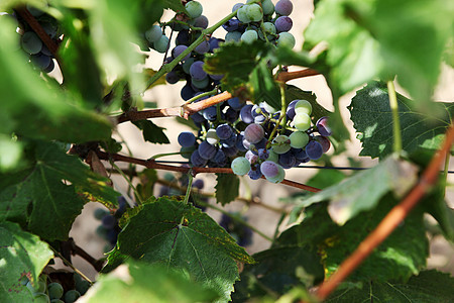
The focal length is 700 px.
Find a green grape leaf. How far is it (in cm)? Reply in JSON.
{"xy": [353, 232], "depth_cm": 52.6}
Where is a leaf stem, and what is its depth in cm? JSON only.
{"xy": [394, 117], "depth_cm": 48.6}
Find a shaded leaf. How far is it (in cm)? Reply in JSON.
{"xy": [365, 189], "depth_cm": 45.9}
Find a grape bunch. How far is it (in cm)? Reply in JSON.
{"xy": [279, 140], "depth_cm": 62.6}
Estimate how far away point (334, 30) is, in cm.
45.7
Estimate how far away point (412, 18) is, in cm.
39.1
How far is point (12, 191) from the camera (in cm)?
54.3
